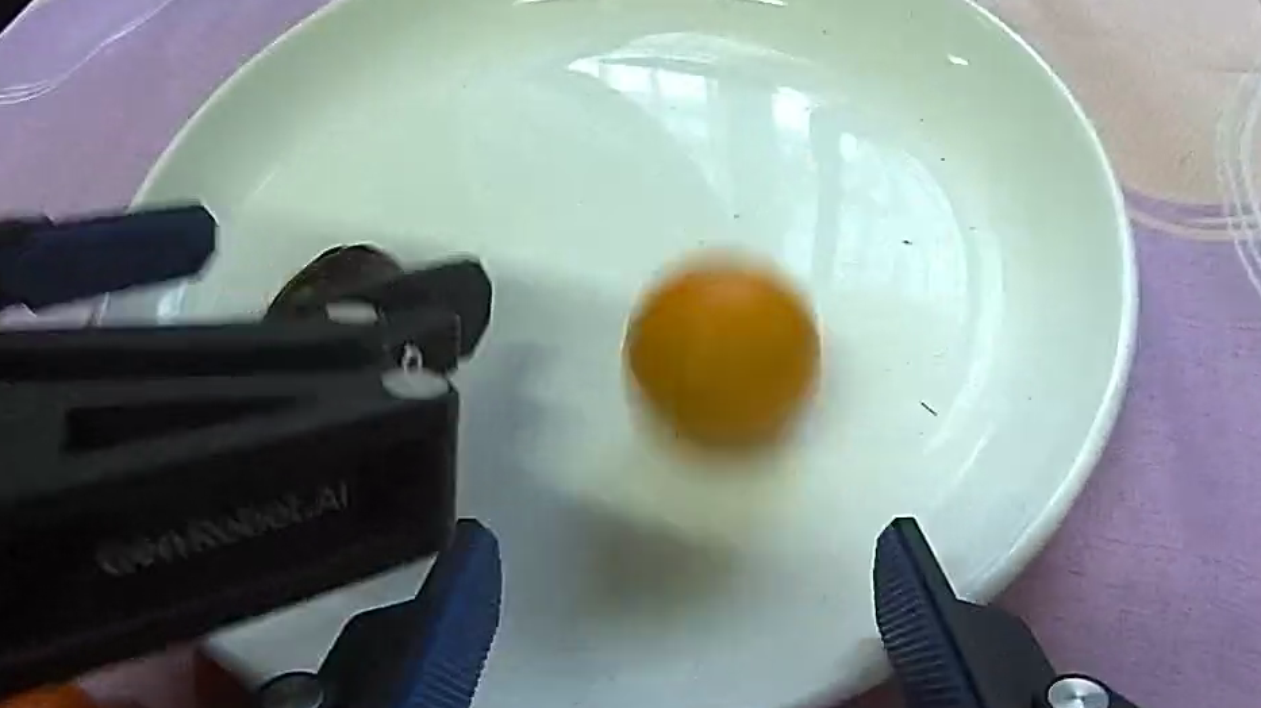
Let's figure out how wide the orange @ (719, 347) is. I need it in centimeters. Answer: I'd put it at 3.8 cm.
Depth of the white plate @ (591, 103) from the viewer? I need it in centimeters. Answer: 24.4 cm, roughly.
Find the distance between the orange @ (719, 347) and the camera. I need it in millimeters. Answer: Roughly 159 mm.
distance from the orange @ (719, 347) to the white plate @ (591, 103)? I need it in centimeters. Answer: 11.7 cm or so.
